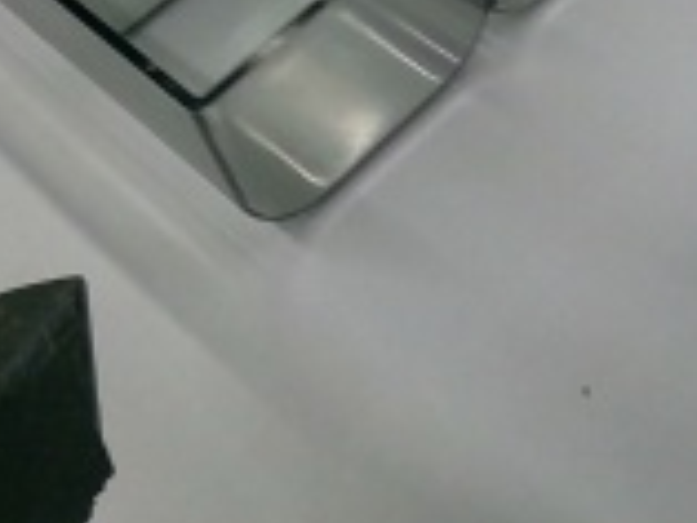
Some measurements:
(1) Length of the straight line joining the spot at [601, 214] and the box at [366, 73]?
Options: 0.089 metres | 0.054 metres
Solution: 0.054 metres
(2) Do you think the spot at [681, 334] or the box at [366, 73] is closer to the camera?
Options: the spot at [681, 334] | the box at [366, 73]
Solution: the spot at [681, 334]
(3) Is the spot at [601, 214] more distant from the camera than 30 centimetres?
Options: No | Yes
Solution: No
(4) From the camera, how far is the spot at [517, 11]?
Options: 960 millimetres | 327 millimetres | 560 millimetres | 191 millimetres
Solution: 191 millimetres
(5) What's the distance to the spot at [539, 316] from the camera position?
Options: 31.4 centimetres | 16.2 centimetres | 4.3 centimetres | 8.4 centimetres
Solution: 16.2 centimetres
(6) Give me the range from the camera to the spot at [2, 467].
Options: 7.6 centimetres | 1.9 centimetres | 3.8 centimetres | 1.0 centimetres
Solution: 7.6 centimetres
